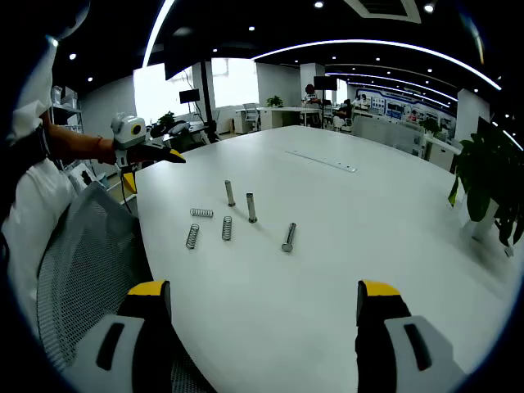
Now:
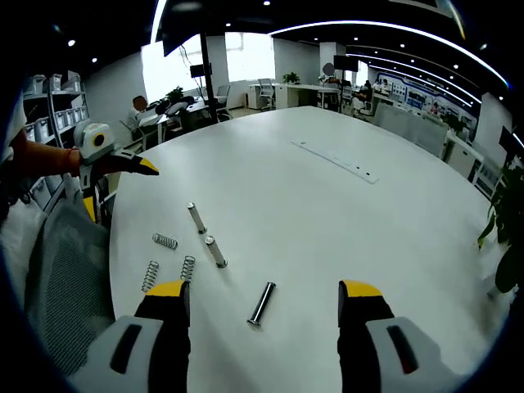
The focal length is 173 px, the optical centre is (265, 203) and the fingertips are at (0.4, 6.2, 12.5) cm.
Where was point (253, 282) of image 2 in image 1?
[279, 227]
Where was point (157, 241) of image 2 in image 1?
[194, 214]
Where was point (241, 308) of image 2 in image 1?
[274, 242]
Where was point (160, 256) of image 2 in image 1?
[199, 223]
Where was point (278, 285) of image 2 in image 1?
[299, 227]
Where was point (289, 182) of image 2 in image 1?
[290, 174]
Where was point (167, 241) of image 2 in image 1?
[204, 212]
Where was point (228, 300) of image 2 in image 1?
[262, 240]
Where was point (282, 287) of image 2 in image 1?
[301, 231]
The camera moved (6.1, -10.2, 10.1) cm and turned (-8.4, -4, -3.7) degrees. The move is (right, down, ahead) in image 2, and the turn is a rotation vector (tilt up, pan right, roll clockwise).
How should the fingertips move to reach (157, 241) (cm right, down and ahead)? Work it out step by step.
In image 1: (194, 214)
Lens distortion: too large to triangulate
Estimated depth ~ 25.4 cm
Right of the camera ~ -18.7 cm
Down from the camera ~ 6.6 cm
Offset = (right, down, depth) - fingertips = (-18.7, 6.6, 25.4) - (0.4, 6.2, 12.5) = (-19.1, 0.4, 12.9) cm
Is that point where the fingertips would close? no
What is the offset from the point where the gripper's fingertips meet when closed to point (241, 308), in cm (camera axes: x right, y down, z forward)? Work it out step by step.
In image 1: (274, 242)
Lens distortion: too large to triangulate
Estimated depth ~ 18.0 cm
Right of the camera ~ -2.8 cm
Down from the camera ~ 12.7 cm
Offset = (right, down, depth) - fingertips = (-2.8, 12.7, 18.0) - (0.4, 6.2, 12.5) = (-3.2, 6.5, 5.5) cm
Is that point where the fingertips would close? no
